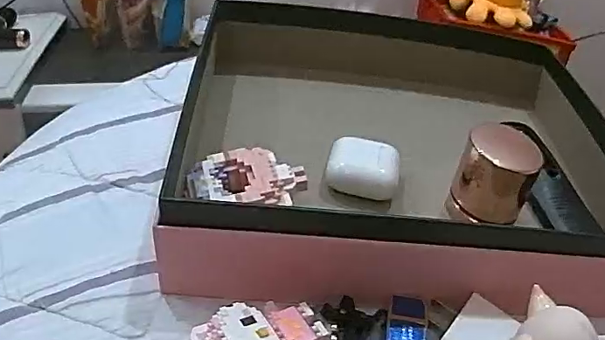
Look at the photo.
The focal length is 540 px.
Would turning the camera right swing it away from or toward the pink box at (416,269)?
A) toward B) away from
A)
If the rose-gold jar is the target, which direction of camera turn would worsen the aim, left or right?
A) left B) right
A)
